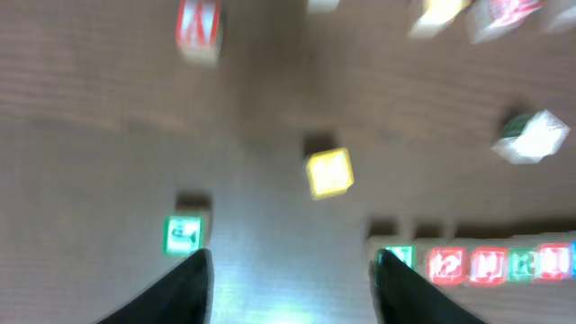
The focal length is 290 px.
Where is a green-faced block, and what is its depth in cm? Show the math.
Location: (523, 256)
Edges: (522, 248), (522, 281)
Size in the image = 281 - 248 = 33 px
True size: about 2.8 cm
Depth = focal length * true size / size in the image = 290 * 2.8 / 33 = 24.6 cm
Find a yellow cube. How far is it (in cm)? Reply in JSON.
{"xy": [328, 167], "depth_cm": 23.7}
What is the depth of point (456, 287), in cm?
27.9
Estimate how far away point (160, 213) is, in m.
0.251
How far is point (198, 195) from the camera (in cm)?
25.5
